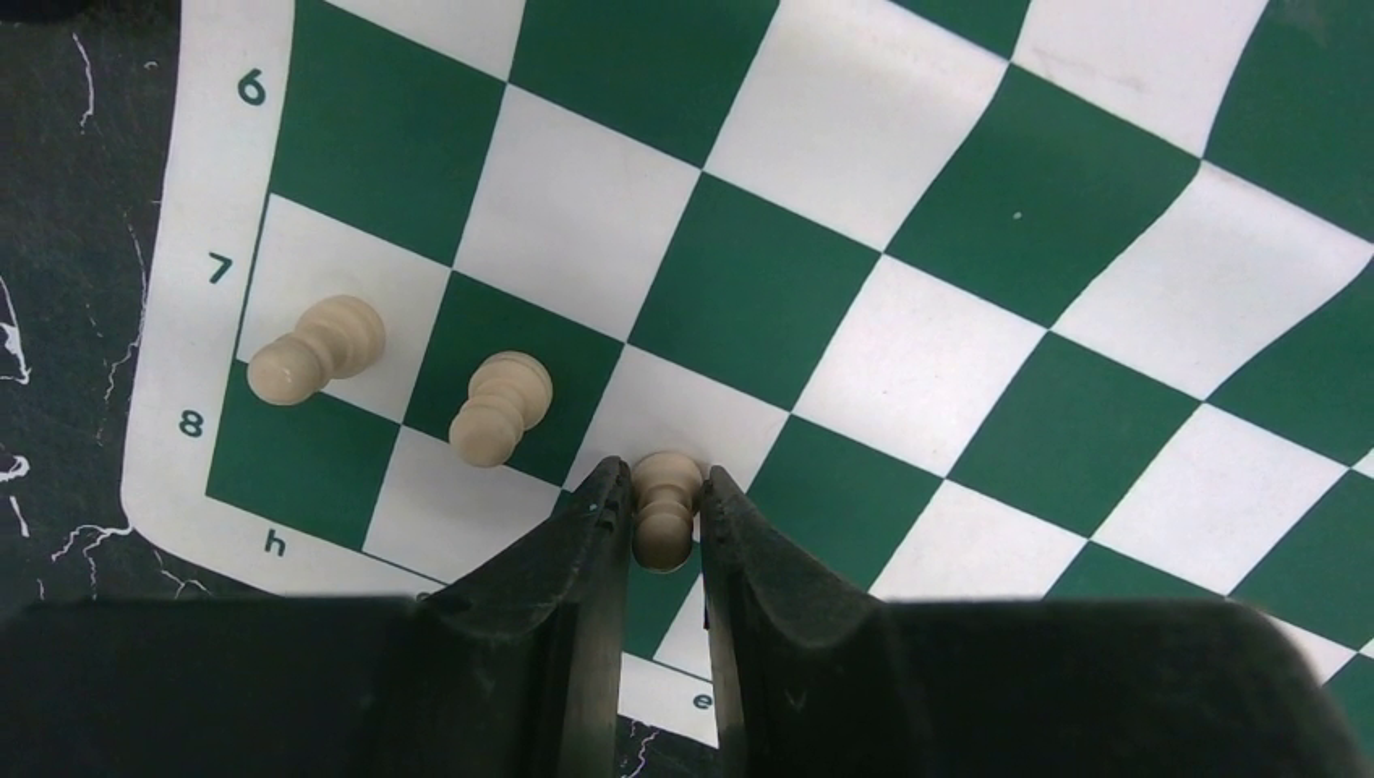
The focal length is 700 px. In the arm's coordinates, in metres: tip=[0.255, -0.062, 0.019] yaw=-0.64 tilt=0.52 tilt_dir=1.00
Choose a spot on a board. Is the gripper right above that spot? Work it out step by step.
Board: at (922, 258)
Spot straight below the gripper: (663, 479)
Gap right in the picture: about 0.049 m
Gap up in the picture: about 0.048 m
Picture right, in the arm's axes = (cos(yaw), sin(yaw)) = (cos(-0.64), sin(-0.64)) = (0.802, -0.597)
Picture up, in the arm's axes = (-sin(yaw), cos(yaw)) = (0.597, 0.802)
Move = gap right * picture right + gap up * picture up = 0.049 * (0.802, -0.597) + 0.048 * (0.597, 0.802) = (0.068, 0.009) m
Goal = tip + move = (0.255, -0.062) + (0.068, 0.009) = (0.323, -0.053) m
Distance to move = sqrt(0.068^2 + 0.009^2) = 0.069 m
Lined up (within 0.02 m)? 0.069 >= 0.02, so no
